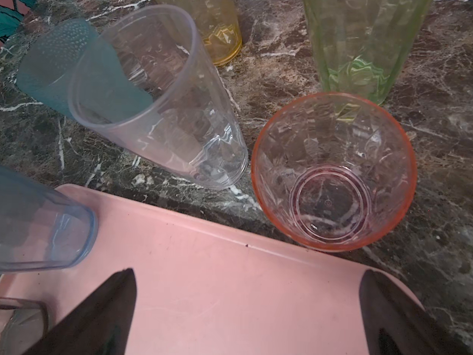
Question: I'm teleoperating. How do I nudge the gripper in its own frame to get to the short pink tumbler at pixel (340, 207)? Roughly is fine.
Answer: Right by 8 cm, down by 5 cm, forward by 10 cm.

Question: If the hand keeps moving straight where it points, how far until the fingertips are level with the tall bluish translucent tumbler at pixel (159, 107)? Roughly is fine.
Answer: 6 cm.

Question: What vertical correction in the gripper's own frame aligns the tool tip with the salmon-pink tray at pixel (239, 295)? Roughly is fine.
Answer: Down by 11 cm.

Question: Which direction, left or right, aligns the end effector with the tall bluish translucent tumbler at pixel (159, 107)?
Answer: Left.

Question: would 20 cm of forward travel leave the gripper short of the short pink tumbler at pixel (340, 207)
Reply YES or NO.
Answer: NO.

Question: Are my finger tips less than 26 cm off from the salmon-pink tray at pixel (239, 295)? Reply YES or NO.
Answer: YES.

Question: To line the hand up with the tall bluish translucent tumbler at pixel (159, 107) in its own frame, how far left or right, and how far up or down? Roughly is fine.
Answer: Left by 4 cm, up by 4 cm.

